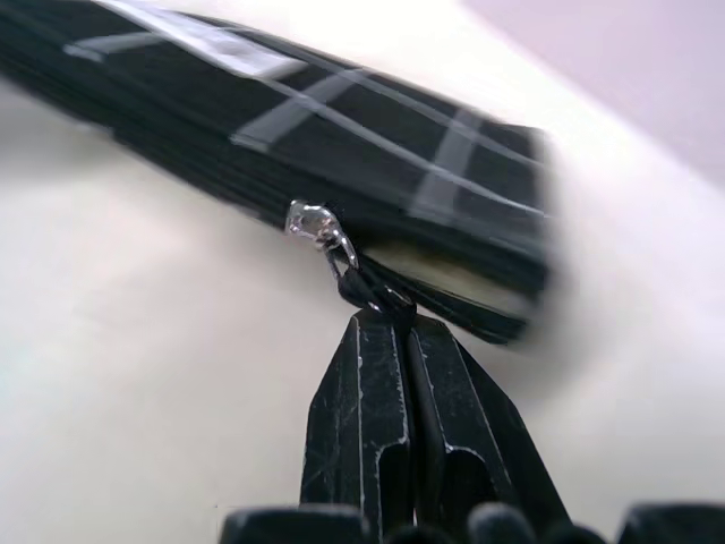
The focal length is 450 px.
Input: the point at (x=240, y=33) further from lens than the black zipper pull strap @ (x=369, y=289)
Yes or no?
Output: Yes
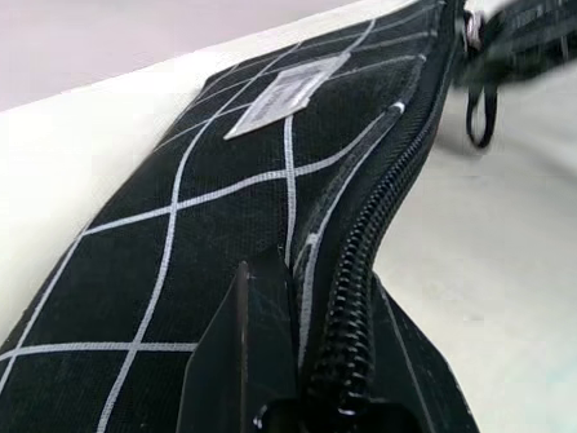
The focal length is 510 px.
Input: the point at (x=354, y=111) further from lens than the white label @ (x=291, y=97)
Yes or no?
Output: No
